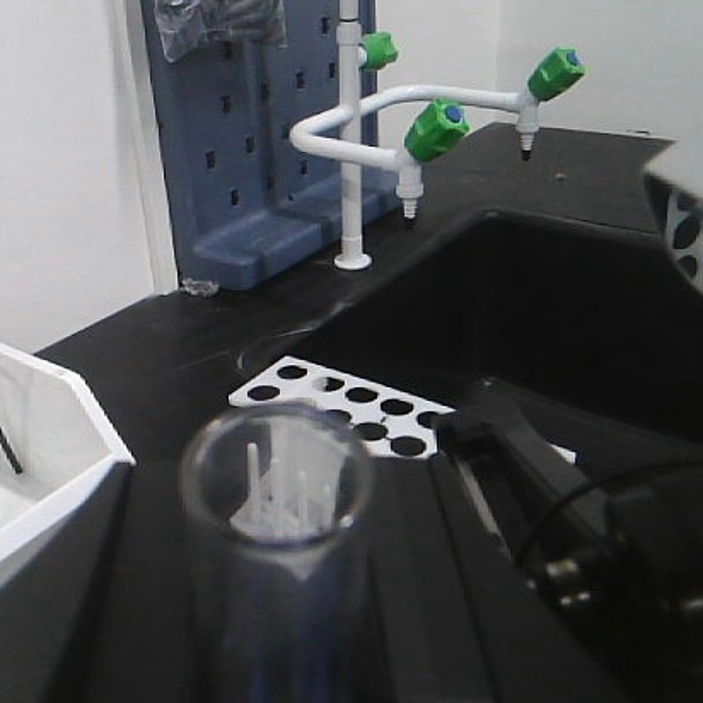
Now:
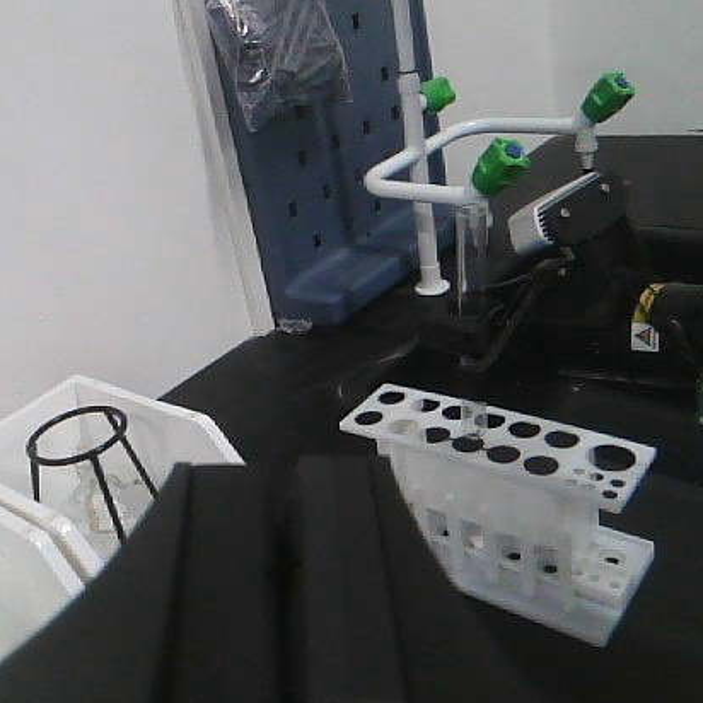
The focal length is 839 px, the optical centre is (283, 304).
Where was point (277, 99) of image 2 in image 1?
[201, 29]
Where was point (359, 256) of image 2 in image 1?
[278, 220]
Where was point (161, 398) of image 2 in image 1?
[37, 353]
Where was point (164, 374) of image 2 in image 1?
[46, 327]
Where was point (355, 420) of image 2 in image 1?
[248, 394]
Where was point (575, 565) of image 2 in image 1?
hidden
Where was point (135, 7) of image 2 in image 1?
out of view
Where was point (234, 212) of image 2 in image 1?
[144, 154]
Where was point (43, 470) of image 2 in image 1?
out of view
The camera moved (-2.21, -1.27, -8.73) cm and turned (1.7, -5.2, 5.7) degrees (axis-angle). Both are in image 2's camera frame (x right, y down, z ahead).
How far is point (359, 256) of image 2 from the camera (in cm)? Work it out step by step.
Match in image 1: (278, 220)
Lens distortion: small
With the camera's turn undone = (278, 220) rotated by (-1.7, 5.2, -5.7) degrees = (347, 242)
Parallax in y = 242 - 256 = -14 px
Pixels from centre = 242 - 304 = -62 px
Depth = (focal length · move down - pixels from centre · move ahead) / parallax = (839 · (-1.27) - (-62) · (-8.73)) / (-14) = (-1065.53 - 541.26) / (-14) = -1606.79 / (-14) = 114.8 cm
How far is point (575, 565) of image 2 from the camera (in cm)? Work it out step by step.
Match in image 1: hidden, so can't triangulate
Depth by eye ≈ 59.2 cm
